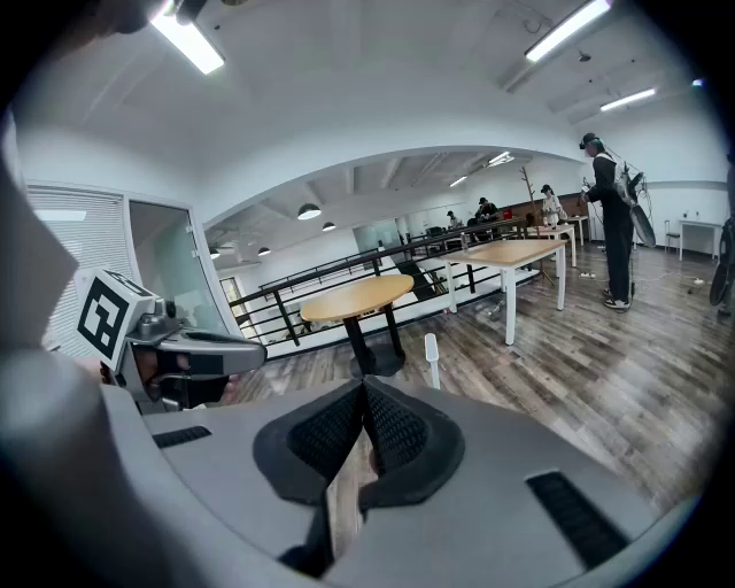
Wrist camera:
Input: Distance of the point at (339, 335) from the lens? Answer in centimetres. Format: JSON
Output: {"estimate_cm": 230.2}
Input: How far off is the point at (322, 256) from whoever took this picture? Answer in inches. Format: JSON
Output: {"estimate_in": 290.8}
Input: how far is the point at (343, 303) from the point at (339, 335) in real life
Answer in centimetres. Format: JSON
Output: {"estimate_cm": 118.9}
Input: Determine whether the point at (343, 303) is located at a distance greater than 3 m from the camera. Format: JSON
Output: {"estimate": false}
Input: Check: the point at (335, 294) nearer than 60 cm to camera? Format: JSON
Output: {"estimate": false}
